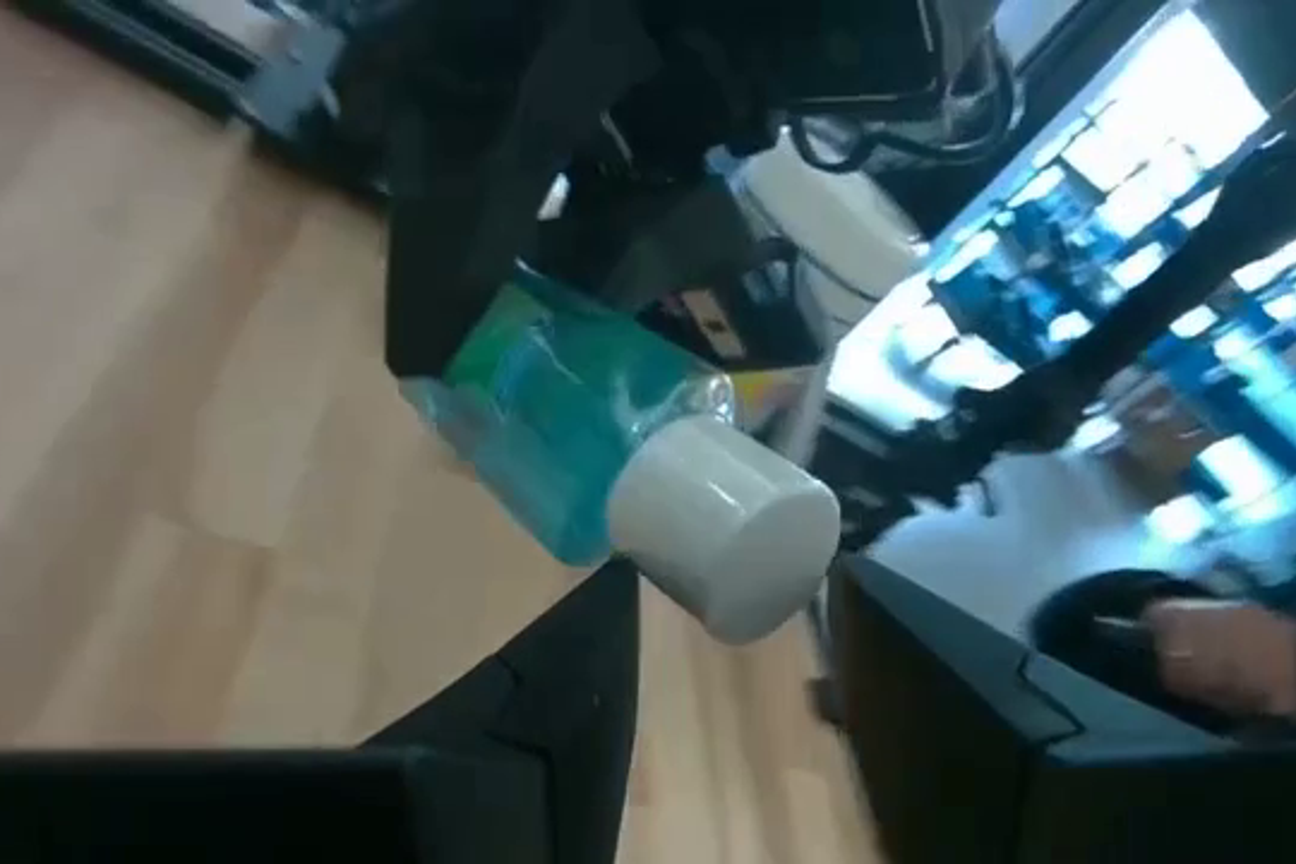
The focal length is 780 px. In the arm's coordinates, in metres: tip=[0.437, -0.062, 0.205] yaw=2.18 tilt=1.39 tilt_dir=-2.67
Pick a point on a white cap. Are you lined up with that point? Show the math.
White cap: at (728, 526)
Going straight down, the gripper lands at: (744, 574)
Gap right in the image: about -0.009 m
Gap up in the image: about -0.004 m
Image right, in the arm's axes = (cos(yaw), sin(yaw)) = (cos(2.18), sin(2.18)) = (-0.572, 0.820)
Image up, in the arm's axes = (-sin(yaw), cos(yaw)) = (-0.820, -0.572)
Move = gap right * image right + gap up * image up = -0.009 * (-0.572, 0.820) + (-0.004) * (-0.820, -0.572) = (0.008, -0.005) m
New position = tip + move = (0.437, -0.062) + (0.008, -0.005) = (0.445, -0.067) m
Length of the move = sqrt(0.008^2 + (-0.005)^2) = 0.009 m
Lined up (within 0.02 m)? 0.009 < 0.02, so yes
